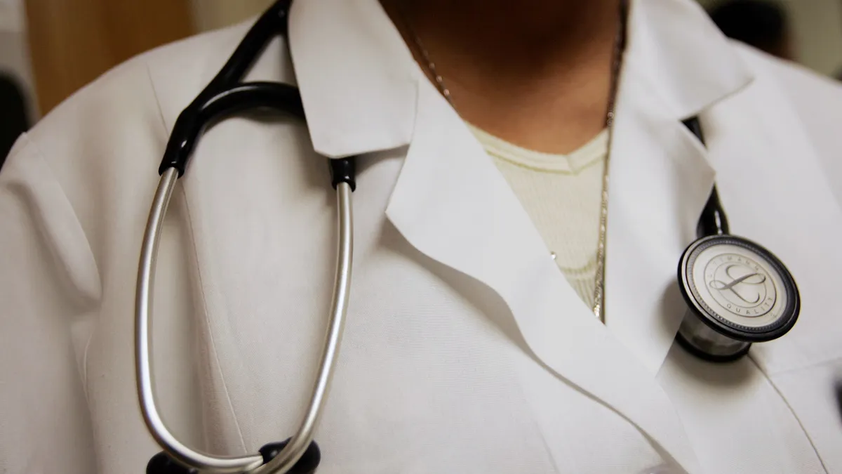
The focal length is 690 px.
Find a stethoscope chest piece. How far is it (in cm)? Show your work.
Location: (732, 297)
Edges: (725, 361), (739, 238)
Span in the image = √((739 - 725)² + (361 - 238)²) = 124 px
True span ≈ 4.5 cm
Depth = focal length × true span / span in the image = 690 × 4.5 / 124 = 25.0 cm
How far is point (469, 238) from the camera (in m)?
0.250
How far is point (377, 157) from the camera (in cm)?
26.5
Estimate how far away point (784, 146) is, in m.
0.309
